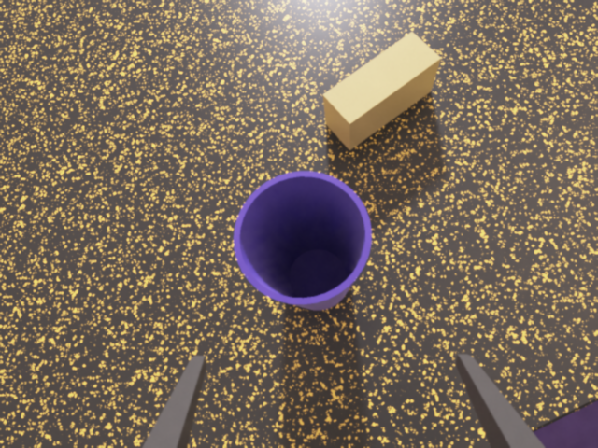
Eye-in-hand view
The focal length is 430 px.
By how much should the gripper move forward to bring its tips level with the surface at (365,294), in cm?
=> roughly 16.8 cm
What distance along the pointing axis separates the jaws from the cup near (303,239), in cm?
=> roughly 17.3 cm
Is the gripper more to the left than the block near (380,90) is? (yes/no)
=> yes
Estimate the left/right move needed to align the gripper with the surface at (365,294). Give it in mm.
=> right: 40 mm
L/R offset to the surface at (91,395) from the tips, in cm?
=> left: 15.8 cm
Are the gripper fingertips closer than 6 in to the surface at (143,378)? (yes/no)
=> no
